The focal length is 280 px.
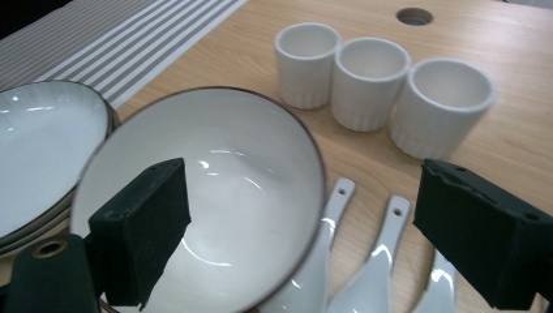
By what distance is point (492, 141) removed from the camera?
26.7cm

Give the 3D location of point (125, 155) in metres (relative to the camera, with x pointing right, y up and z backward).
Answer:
(-0.082, 0.000, -0.155)

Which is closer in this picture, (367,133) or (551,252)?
(551,252)

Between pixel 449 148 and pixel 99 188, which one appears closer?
pixel 99 188

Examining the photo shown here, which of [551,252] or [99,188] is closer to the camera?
[551,252]

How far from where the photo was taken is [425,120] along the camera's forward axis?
0.22m

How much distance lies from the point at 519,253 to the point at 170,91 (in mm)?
349

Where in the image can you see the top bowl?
(215, 196)

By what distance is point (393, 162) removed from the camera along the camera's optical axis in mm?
261

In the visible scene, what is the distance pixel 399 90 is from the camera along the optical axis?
0.24 metres

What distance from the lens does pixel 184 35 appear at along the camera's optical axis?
41.4 centimetres

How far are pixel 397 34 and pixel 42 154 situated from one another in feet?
1.44

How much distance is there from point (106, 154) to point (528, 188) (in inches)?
12.38

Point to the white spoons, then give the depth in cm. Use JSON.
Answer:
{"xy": [377, 268], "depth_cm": 19.8}

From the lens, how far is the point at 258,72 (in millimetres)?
351

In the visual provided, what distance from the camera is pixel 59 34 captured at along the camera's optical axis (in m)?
0.44

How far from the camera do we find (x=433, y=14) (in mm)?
399

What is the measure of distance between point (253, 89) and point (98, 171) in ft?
0.72

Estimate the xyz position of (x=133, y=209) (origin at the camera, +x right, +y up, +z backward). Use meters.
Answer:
(-0.033, -0.012, -0.065)
